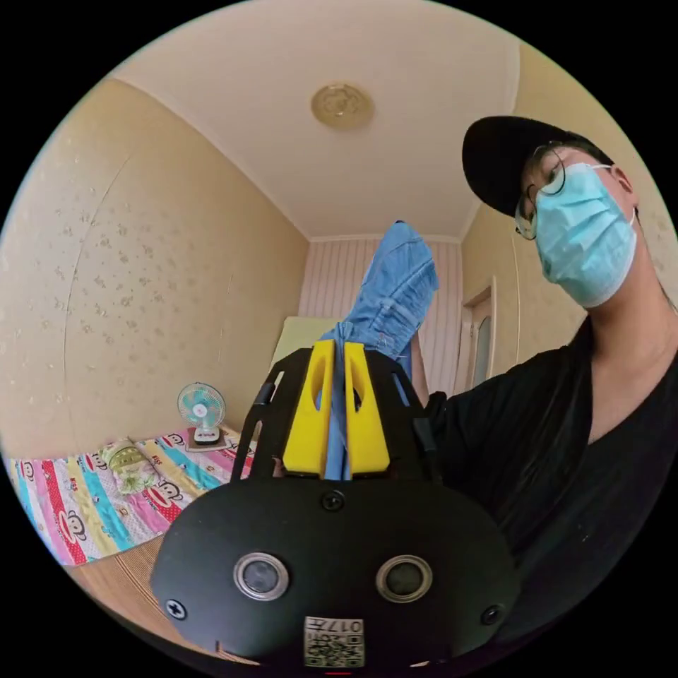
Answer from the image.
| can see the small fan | Yes. |
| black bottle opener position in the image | Black bottle opener not visible. |
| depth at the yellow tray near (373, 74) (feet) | Not in this picture. |
